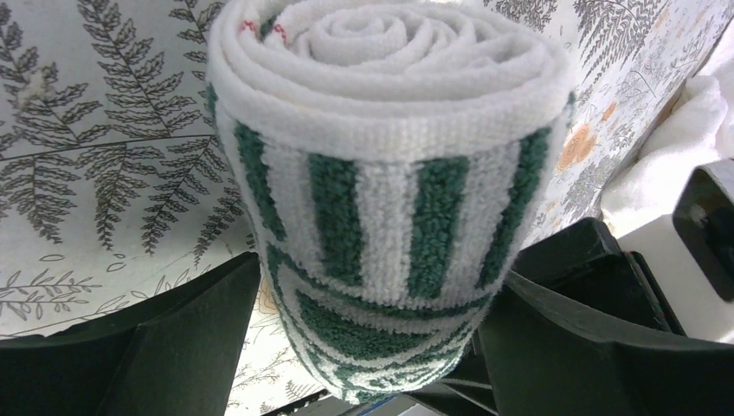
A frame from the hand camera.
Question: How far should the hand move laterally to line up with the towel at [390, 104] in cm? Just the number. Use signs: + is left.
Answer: -0.6

